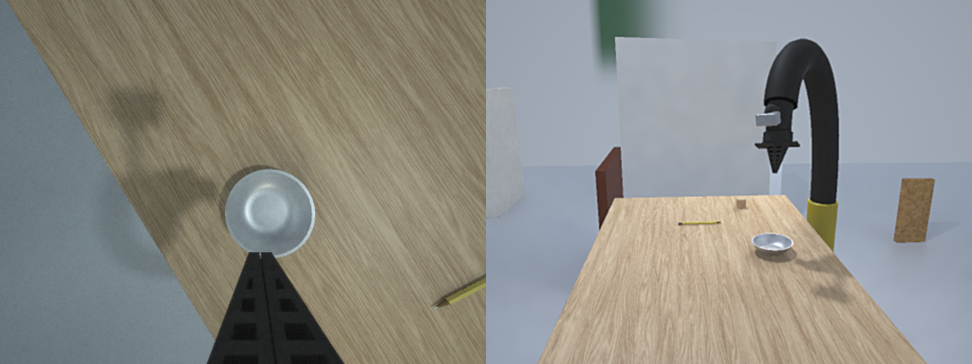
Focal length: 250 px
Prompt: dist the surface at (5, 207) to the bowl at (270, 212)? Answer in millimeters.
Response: 1700mm

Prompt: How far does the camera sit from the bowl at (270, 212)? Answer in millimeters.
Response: 281mm

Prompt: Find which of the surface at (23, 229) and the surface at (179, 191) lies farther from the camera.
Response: the surface at (23, 229)

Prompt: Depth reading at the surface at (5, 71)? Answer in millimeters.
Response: 1325mm

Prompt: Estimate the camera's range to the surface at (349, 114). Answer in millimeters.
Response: 270mm

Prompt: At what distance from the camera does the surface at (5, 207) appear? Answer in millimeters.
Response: 1359mm

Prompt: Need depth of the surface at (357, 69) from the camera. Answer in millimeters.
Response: 267mm

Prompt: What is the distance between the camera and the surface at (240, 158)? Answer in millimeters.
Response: 286mm

